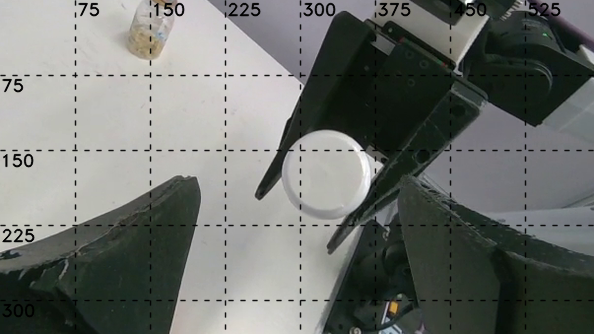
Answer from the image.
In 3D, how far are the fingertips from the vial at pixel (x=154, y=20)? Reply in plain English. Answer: Around 445 mm, I'd say.
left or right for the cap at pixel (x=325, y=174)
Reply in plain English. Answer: My answer: right.
